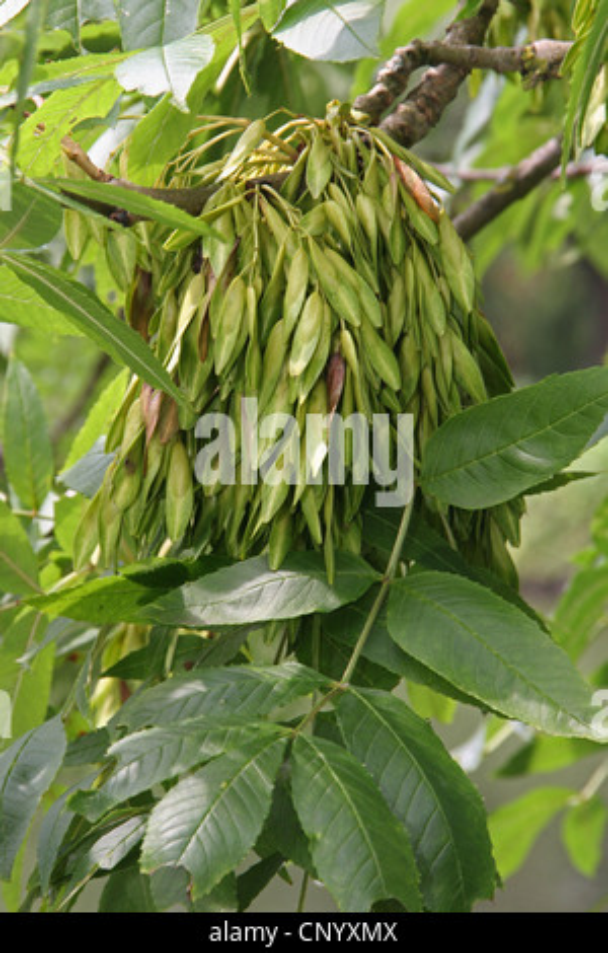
### The hanging seed bunch located at (294, 343) closer than 10 in to the lens?
No.

### If I'm looking through this camera, how far away is the tree branch located at (161, 195)? [inches]
It's roughly 25.2 in from the lens.

### How far away from the viewer does the thin stem located at (367, 621) sit? [inches]
I'd estimate 24.5 in.

